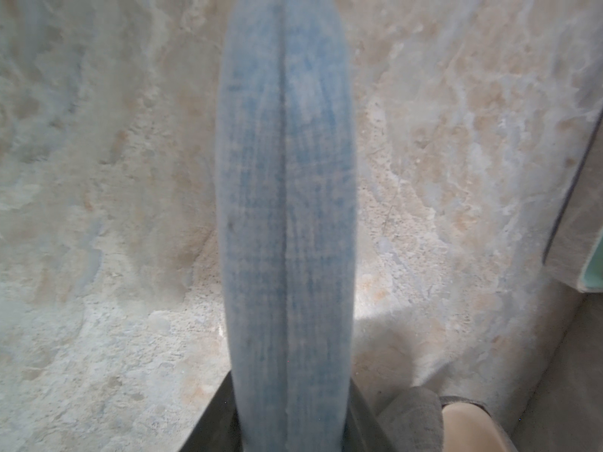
For this image, determine the depth of the point at 77,405. (Unit: centimetres) Answer: 12
Say how far the point at 420,141 is from the point at 77,405. (Unit: centimetres) Answer: 19
The point at 547,264 closer than 20 centimeters to the lens? Answer: yes
Estimate the camera's range to the point at 24,213. (Unit: centimetres) Answer: 9
